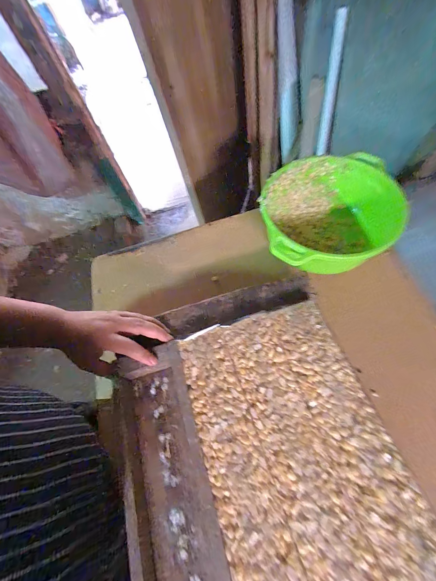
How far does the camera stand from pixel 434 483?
0.30m

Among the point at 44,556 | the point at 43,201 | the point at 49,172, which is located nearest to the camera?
the point at 44,556

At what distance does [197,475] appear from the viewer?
0.946 feet

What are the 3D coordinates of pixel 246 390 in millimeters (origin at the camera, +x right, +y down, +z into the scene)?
(33, 118, 295)

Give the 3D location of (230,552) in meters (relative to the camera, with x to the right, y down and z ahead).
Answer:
(0.011, 0.240, 0.229)

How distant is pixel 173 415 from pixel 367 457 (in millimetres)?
217

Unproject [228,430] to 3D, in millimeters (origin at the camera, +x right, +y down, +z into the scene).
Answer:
(11, 153, 273)

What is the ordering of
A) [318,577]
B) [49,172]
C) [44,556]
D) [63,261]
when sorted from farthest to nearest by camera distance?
[63,261]
[49,172]
[44,556]
[318,577]

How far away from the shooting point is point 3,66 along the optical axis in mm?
885

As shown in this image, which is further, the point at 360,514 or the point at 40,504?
the point at 40,504

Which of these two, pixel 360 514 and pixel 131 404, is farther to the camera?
pixel 131 404

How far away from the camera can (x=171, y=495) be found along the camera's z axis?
282mm

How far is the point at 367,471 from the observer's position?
0.25m

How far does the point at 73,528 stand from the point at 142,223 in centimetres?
177.1

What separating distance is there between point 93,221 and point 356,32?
5.286ft

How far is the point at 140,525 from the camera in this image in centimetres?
27.3

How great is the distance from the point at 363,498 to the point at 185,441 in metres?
0.19

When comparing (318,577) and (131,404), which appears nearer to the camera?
(318,577)

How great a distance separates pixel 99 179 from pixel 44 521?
1.59m

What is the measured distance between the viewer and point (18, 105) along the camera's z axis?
3.316ft

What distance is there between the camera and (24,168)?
1.25 metres

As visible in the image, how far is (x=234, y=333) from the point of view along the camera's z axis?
32.3 cm

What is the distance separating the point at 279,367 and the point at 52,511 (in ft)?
0.96
